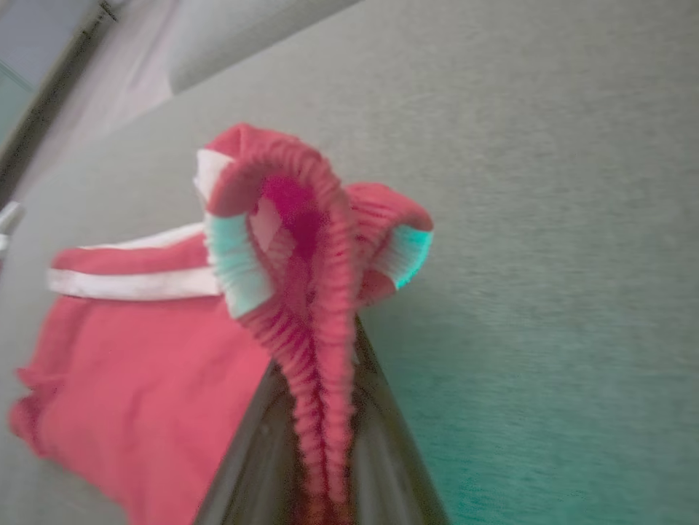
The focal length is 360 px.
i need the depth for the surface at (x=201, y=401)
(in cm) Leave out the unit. 15
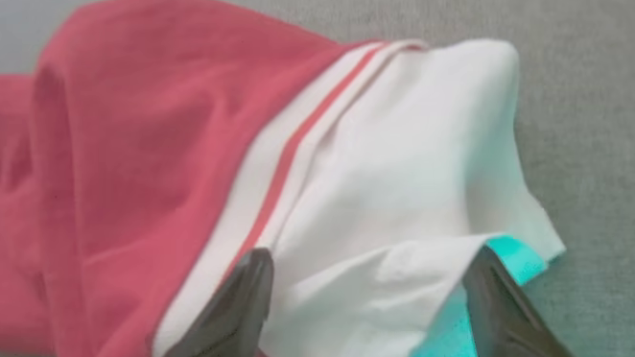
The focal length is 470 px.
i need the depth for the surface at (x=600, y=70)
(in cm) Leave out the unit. 18
